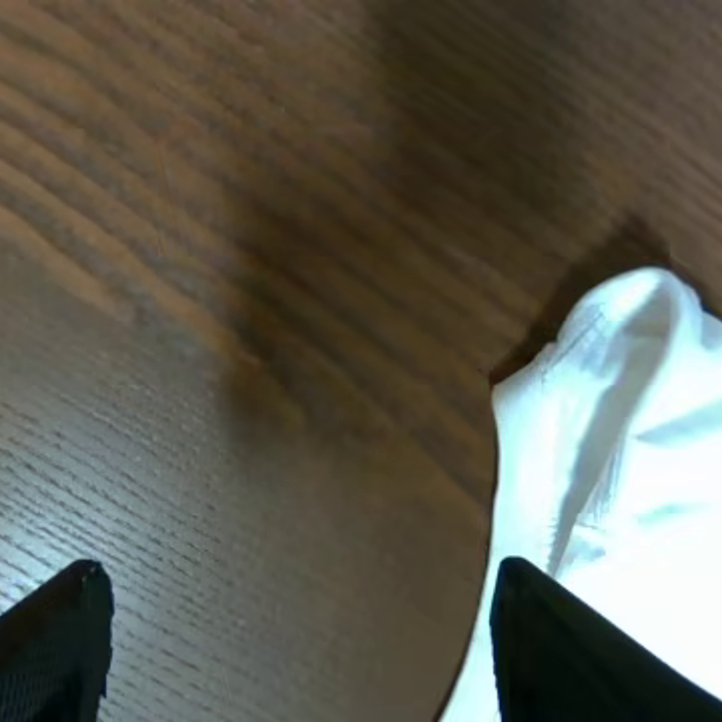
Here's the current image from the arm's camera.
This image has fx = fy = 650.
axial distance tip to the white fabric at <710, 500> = 3.8 inches.
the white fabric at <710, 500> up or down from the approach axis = Down.
